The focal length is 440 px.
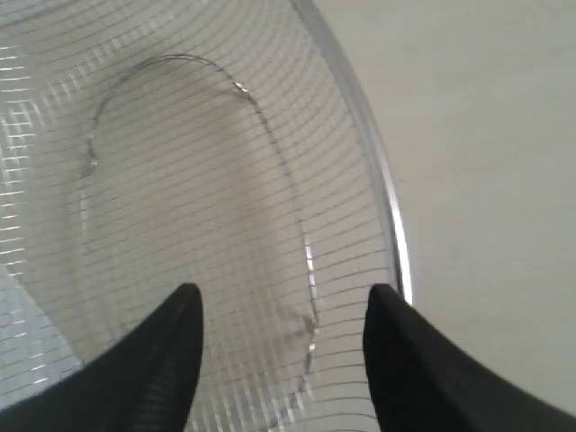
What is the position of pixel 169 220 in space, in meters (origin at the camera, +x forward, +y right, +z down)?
(0.249, -0.066, 0.013)

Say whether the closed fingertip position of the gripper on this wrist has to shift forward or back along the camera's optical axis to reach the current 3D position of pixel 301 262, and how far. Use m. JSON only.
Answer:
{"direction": "forward", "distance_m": 0.104}

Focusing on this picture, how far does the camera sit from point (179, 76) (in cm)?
26.0

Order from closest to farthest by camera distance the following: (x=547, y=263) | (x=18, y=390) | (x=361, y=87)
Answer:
(x=547, y=263) < (x=361, y=87) < (x=18, y=390)

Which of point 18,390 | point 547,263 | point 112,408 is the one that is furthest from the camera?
point 18,390

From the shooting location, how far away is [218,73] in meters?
0.253

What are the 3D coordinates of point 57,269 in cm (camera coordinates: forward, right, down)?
(26.8, -13.7, 4.3)

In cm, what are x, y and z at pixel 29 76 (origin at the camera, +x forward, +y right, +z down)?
(29.5, -16.9, -8.0)

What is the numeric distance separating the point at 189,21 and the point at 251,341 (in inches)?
7.29

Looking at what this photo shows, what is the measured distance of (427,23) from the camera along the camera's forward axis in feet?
0.724

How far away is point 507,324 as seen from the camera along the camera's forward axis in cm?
19.5

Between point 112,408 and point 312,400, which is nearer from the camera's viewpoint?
point 112,408

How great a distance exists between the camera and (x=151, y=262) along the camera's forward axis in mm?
250

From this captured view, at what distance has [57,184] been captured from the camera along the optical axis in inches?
10.82

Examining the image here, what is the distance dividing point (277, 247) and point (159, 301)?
7.5 cm

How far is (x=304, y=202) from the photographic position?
228mm

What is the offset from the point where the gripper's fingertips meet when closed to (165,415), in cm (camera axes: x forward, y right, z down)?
(-3.3, -2.3, 1.0)

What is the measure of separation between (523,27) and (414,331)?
17.9 cm

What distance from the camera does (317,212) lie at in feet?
0.738

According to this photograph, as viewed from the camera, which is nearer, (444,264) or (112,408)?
(112,408)

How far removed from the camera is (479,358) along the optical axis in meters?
0.195

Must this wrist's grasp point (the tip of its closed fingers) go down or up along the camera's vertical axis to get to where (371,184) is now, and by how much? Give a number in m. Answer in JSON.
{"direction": "up", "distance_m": 0.038}

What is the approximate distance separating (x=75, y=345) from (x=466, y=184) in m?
0.230

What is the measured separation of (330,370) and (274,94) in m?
0.144

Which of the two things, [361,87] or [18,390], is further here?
[18,390]

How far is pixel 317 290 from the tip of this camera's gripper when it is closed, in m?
0.102

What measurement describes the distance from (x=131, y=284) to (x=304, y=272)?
102 mm
